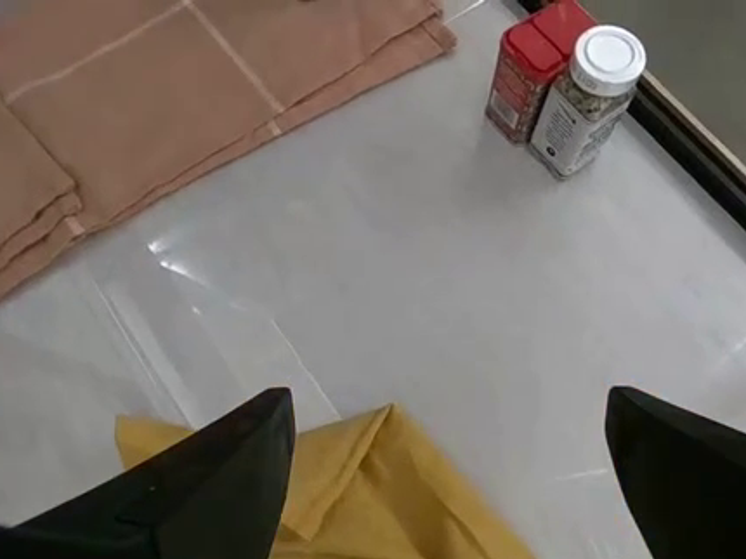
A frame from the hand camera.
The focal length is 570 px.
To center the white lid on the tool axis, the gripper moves 11.7 centimetres right and 8.5 centimetres up.
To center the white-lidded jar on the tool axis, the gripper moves 10.9 centimetres right and 6.1 centimetres up.
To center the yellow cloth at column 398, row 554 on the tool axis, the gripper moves 1.4 centimetres left and 20.0 centimetres down.
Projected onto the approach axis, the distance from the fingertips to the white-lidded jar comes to 29.1 centimetres.
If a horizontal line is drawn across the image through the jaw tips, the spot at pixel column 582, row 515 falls below it.
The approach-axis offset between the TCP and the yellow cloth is 17.3 centimetres.
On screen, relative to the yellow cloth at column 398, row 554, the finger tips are higher.
